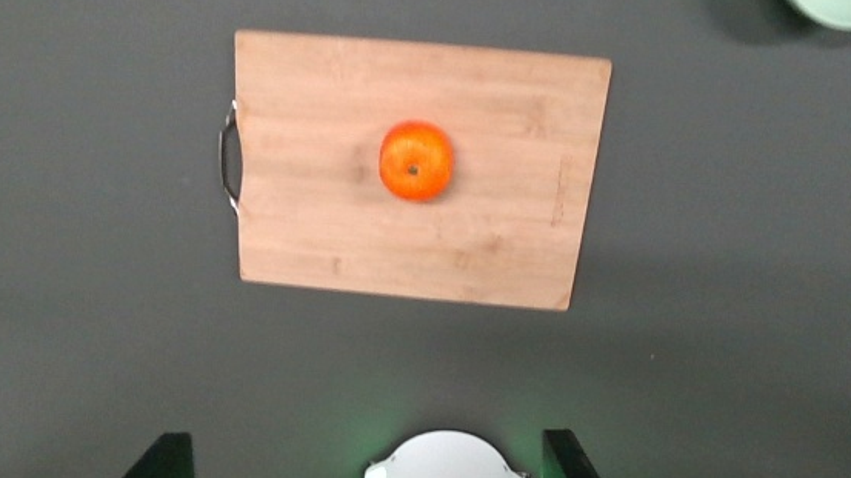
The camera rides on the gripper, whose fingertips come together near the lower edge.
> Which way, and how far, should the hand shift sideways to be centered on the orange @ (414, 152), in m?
The lateral move that lines the hand up with the orange @ (414, 152) is 0.015 meters right.
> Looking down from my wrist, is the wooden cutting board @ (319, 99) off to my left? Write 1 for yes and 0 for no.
1
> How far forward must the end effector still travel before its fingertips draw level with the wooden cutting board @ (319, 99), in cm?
Counting only the direction the gripper points, the wooden cutting board @ (319, 99) is ahead of the jaw tips by 38.8 centimeters.
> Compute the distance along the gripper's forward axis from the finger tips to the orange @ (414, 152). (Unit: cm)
The forward offset of the orange @ (414, 152) from the gripper's fingertips along the tool axis is 33.9 centimeters.
